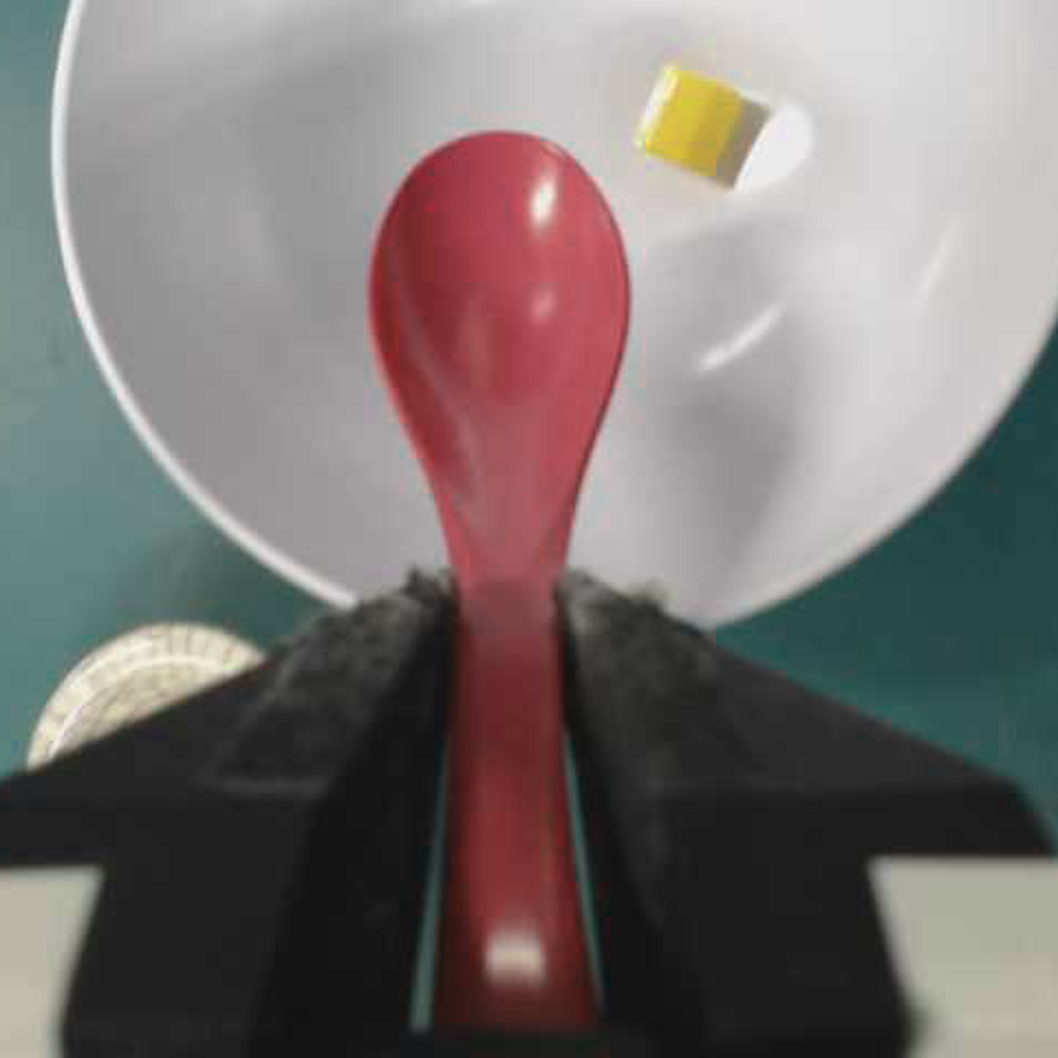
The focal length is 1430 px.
(1) The block at <695, 122>: how wide? Report lengths in metres. Digits only.
Solution: 0.016
(2) Tell me: the spoon at <494, 331> or the bowl at <891, 331>, which is nearer the camera?
Solution: spoon
(3) Please tell me the depth of the block at <695, 122> as seen from the camera. Report lengths in metres. Digits only.
Solution: 0.255
(4) Q: distance between the block at <695, 122> and the spoon at <494, 331>? Report lengths in metres. Digits only.
Solution: 0.097
